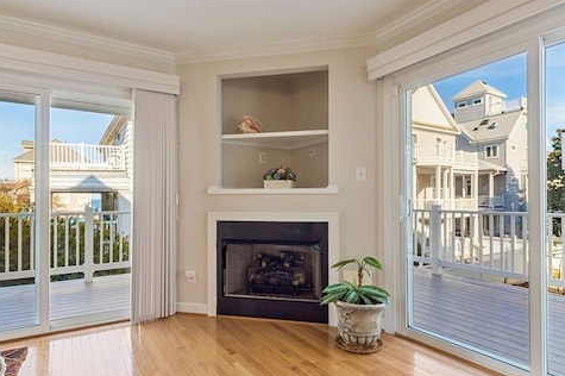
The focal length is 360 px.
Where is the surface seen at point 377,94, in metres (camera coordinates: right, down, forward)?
(0.73, -0.72, 2.82)

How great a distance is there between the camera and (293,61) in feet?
9.92

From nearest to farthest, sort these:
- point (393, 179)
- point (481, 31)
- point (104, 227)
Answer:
point (481, 31) → point (393, 179) → point (104, 227)

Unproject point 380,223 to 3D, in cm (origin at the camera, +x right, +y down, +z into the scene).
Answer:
(75, 27, 279)

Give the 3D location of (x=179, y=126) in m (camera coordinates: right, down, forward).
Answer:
(-0.92, -0.54, 3.23)

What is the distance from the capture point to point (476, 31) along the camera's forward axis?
2089 millimetres

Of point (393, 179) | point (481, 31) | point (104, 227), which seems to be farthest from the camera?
point (104, 227)

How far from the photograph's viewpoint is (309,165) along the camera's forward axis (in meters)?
3.56

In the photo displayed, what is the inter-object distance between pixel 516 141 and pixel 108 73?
288 cm

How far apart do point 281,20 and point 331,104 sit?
2.41ft

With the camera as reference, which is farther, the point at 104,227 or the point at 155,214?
the point at 104,227

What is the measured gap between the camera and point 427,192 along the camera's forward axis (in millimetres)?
2628

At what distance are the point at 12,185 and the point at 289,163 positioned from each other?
2333mm

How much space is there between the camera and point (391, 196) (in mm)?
2724

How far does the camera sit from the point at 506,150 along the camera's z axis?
2161 millimetres

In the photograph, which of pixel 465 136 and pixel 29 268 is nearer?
pixel 465 136

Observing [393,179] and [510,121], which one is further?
[393,179]

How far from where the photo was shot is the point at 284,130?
3.78 meters

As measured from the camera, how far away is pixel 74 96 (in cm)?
291

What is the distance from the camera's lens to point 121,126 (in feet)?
10.4

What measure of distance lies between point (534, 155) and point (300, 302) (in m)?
1.92

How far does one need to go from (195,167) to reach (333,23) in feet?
5.31

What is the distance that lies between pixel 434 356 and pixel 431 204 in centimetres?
101
